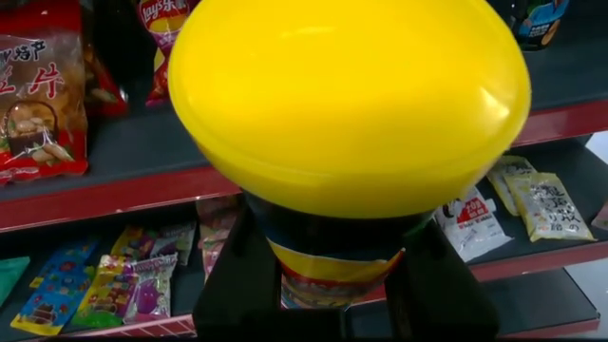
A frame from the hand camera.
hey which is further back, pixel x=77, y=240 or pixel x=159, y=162 Pixel x=77, y=240
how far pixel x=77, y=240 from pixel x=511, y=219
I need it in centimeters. 111.0 cm
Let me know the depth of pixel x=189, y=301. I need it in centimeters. 68.5 cm
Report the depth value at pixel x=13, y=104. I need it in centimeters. 39.6 cm
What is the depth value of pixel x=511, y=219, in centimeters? 73.7 cm
